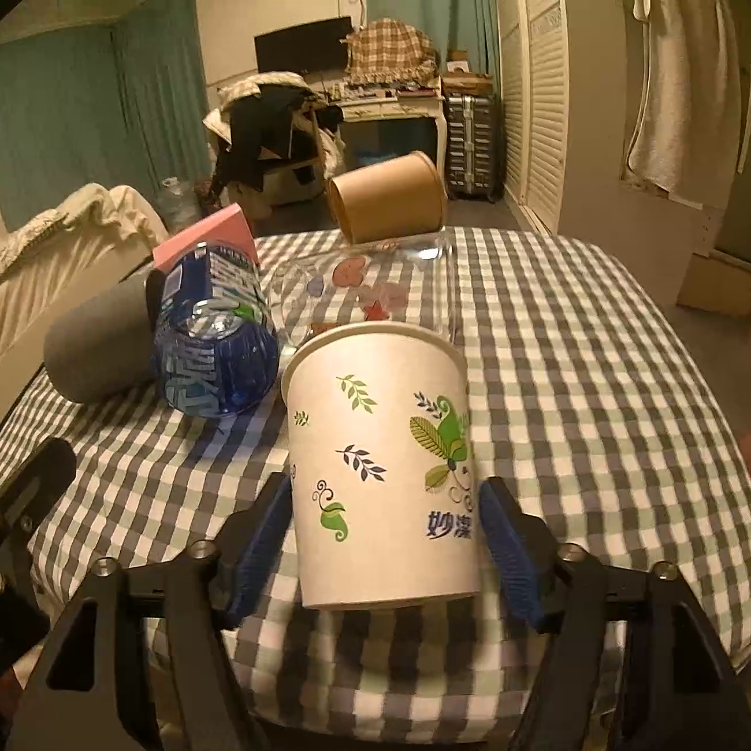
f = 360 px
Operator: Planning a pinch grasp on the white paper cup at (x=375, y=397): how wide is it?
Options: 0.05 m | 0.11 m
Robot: 0.05 m
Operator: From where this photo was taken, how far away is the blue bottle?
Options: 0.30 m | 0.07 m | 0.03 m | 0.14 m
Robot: 0.14 m
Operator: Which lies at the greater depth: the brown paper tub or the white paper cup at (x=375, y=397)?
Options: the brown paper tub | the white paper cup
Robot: the brown paper tub
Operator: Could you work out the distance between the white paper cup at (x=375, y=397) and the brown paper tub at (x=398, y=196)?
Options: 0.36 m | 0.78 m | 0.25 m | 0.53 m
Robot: 0.25 m
